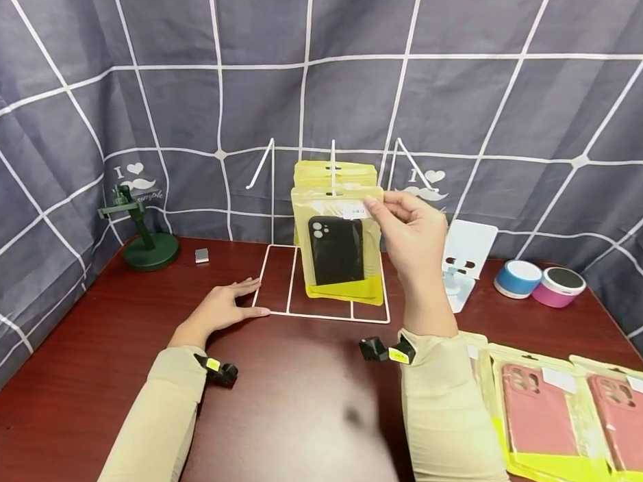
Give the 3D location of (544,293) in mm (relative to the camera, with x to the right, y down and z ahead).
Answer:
(404, 107, 667)

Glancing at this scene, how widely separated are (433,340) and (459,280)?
36.6 centimetres

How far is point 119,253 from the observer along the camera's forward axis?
2.305ft

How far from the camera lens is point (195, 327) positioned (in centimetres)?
50.5

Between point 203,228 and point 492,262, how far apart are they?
664 millimetres

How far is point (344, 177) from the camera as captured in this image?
0.491 metres

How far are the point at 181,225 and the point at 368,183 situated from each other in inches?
19.47

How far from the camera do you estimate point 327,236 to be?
0.466 m

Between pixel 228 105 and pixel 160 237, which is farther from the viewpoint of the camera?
pixel 160 237

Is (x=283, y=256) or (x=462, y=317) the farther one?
(x=283, y=256)

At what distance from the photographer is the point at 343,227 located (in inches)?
17.78

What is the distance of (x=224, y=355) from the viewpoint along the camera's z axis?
538mm

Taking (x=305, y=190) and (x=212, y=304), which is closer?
(x=305, y=190)

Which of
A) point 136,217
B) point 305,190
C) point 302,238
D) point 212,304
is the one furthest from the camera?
point 136,217

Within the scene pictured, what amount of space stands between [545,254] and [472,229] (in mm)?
270

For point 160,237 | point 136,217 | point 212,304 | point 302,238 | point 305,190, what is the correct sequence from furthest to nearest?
1. point 160,237
2. point 136,217
3. point 212,304
4. point 302,238
5. point 305,190

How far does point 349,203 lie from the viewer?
0.434m

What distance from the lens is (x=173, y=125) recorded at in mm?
607

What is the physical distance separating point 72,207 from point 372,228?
508mm

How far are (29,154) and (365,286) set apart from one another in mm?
548

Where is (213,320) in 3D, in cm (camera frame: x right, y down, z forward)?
(-18.0, 14.8, 52.7)

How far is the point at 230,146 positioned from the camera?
60.2 centimetres

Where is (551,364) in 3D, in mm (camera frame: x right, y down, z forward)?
(355, 215, 569)
